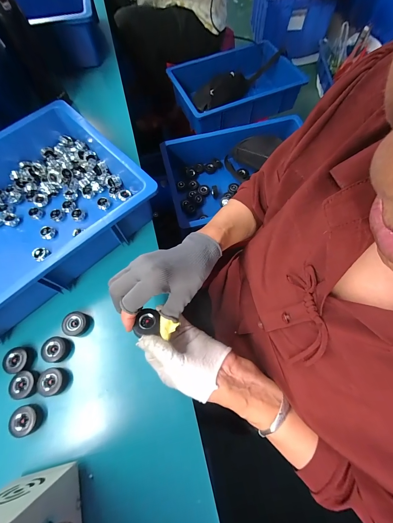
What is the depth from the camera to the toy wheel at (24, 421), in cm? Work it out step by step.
Edge pixels: (9, 420), (43, 420)
Real span across the view ≈ 4.8 cm
Span in the image = 43 − 9 = 34 px
Focal length ≈ 240 px
Depth = focal length × real span ÷ span in the image = 240 × 4.8 ÷ 34 = 33.9 cm
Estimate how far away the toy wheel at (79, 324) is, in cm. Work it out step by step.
Edge pixels: (61, 323), (91, 323)
Real span across the view ≈ 4.9 cm
Span in the image = 91 − 61 = 30 px
Depth = focal length × real span ÷ span in the image = 240 × 4.9 ÷ 30 = 39.2 cm
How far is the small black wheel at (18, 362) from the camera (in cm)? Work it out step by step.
Edge pixels: (2, 359), (34, 359)
Real span across the view ≈ 4.8 cm
Span in the image = 34 − 2 = 32 px
Depth = focal length × real span ÷ span in the image = 240 × 4.8 ÷ 32 = 36.0 cm
